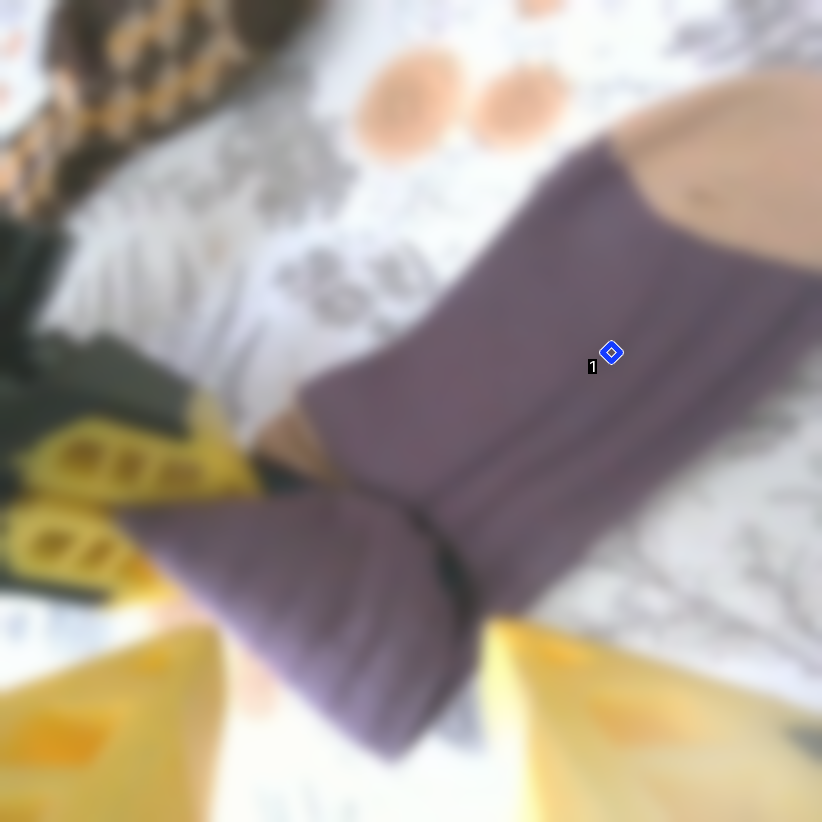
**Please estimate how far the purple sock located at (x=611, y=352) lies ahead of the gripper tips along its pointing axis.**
8.4 cm

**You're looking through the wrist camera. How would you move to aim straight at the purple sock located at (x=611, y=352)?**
Right: 6.2 cm; up: 0.9 cm

